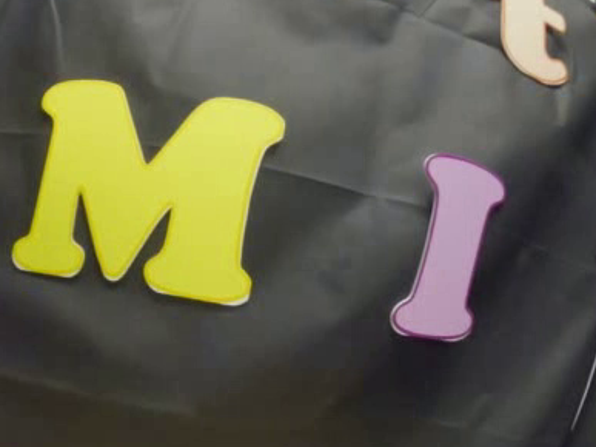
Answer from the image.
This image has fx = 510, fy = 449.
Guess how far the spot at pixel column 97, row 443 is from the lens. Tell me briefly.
Estimated at 661 millimetres.
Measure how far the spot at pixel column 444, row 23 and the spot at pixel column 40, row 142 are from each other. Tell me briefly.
approx 667 millimetres
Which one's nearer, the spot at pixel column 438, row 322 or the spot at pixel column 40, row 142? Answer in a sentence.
The spot at pixel column 40, row 142 is the nearer one.
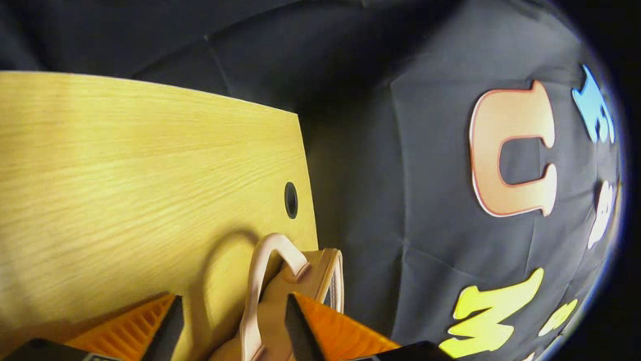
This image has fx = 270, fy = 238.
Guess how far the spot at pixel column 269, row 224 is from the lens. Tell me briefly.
Estimated at 262 millimetres.
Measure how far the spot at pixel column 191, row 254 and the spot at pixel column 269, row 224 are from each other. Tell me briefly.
approx 129 millimetres
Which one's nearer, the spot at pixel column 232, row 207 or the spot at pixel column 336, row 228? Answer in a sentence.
The spot at pixel column 232, row 207 is the nearer one.
